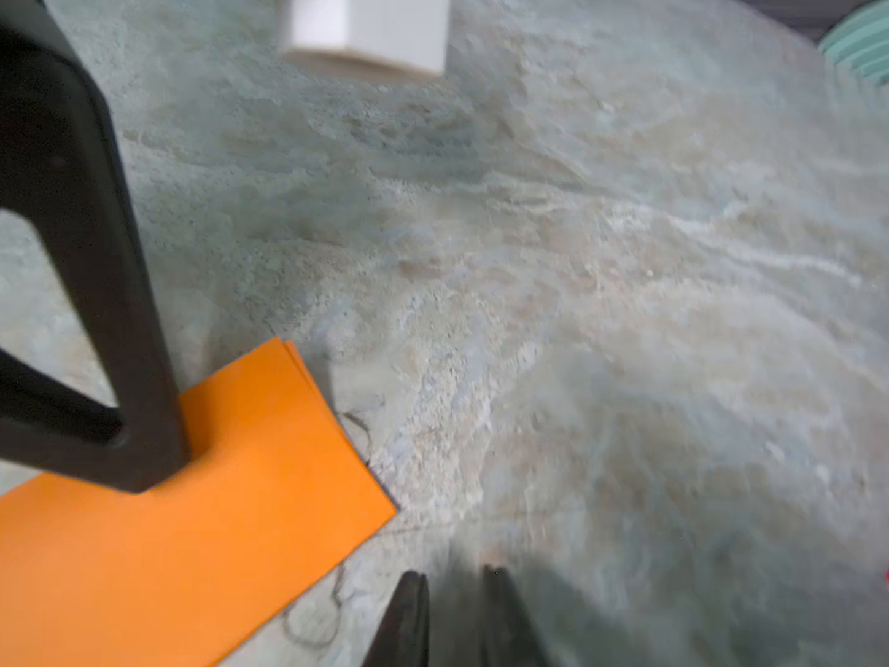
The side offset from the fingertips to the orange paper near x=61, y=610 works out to 0.09 meters left.
